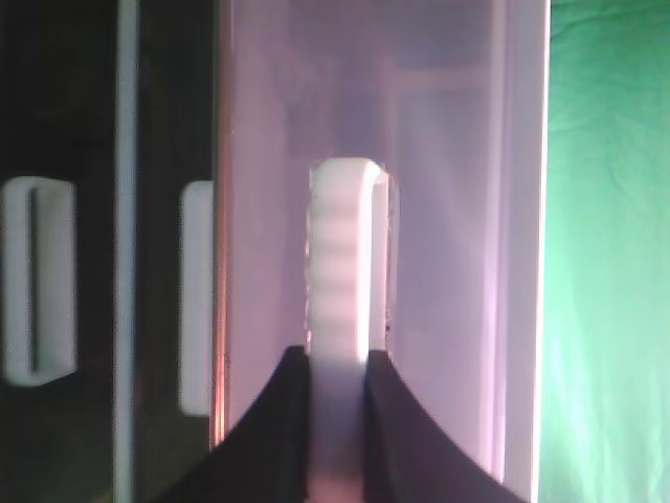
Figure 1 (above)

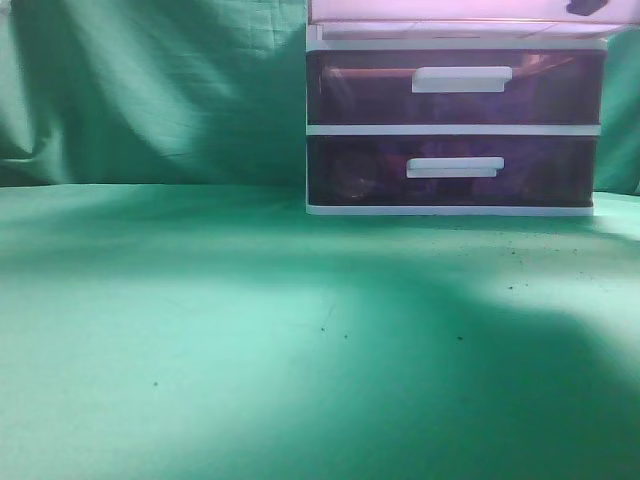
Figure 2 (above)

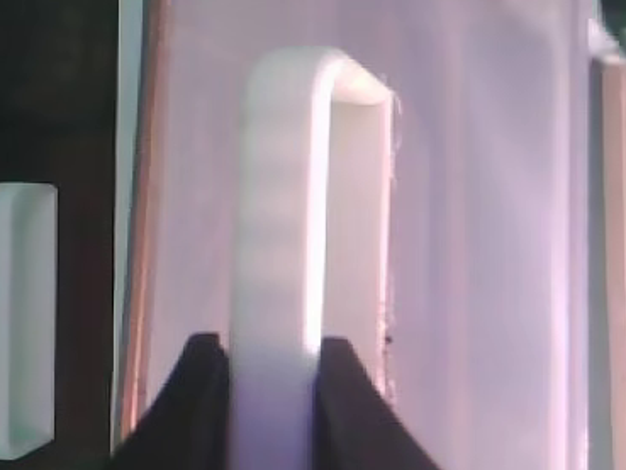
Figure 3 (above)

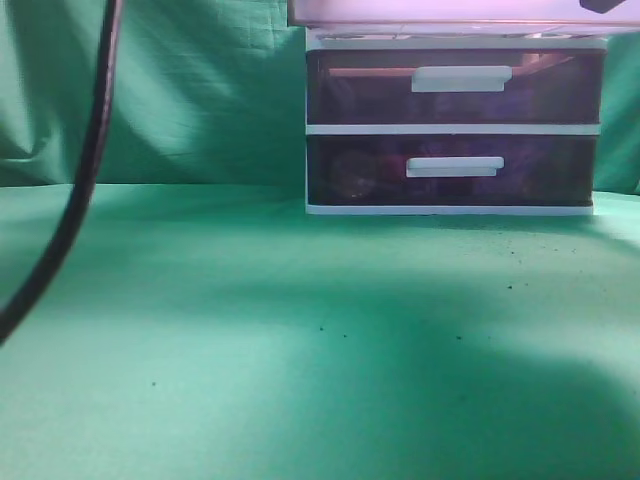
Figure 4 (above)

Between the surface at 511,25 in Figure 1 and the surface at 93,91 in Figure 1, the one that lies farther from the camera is the surface at 93,91 in Figure 1.
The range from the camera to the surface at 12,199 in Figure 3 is 28.8 centimetres.
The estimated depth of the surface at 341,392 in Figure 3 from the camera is 10.0 centimetres.
